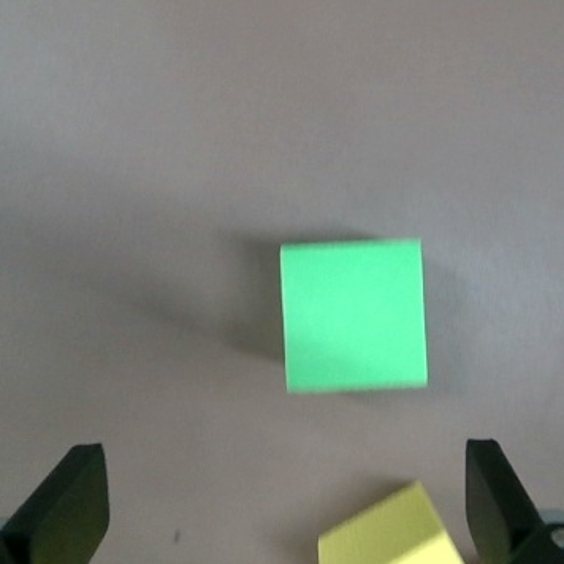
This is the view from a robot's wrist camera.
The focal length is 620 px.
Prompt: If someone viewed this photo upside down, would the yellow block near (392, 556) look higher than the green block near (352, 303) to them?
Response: yes

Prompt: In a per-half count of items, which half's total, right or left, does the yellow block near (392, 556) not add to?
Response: left

